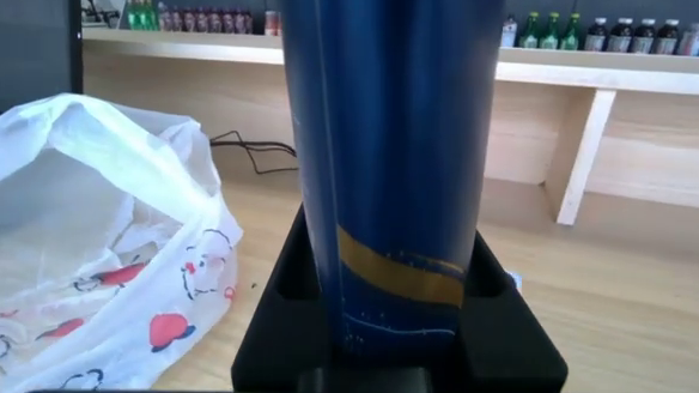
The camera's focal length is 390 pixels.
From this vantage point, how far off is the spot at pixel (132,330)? 10.8 inches
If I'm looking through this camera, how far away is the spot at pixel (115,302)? 11.6 inches
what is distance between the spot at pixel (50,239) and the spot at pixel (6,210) 2.2 inches
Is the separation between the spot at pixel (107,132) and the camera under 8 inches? No
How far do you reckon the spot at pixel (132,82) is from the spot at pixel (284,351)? 30.8 inches
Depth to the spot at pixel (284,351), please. 2.7 inches
